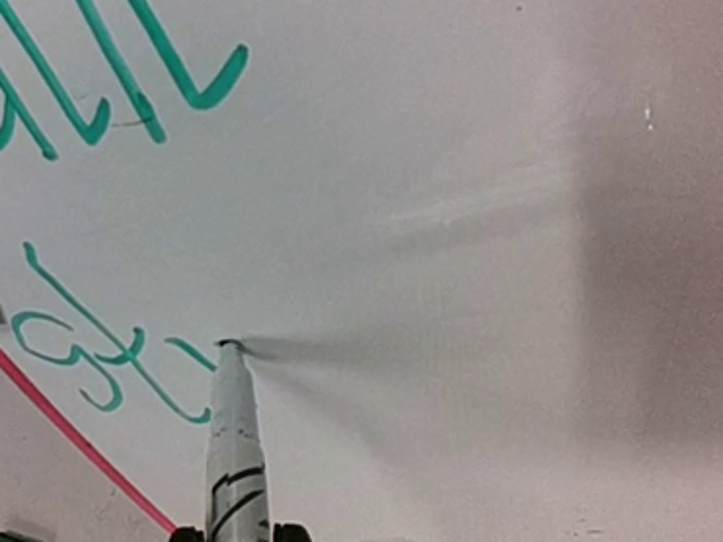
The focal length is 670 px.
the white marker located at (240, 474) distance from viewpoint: 10.4 centimeters
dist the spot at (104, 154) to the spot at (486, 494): 13.0 centimeters
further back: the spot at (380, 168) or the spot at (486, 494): the spot at (486, 494)
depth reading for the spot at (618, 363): 12.7 centimeters
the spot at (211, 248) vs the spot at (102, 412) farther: the spot at (102, 412)
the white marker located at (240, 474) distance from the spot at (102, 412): 9.6 centimeters
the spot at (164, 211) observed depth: 11.7 centimeters
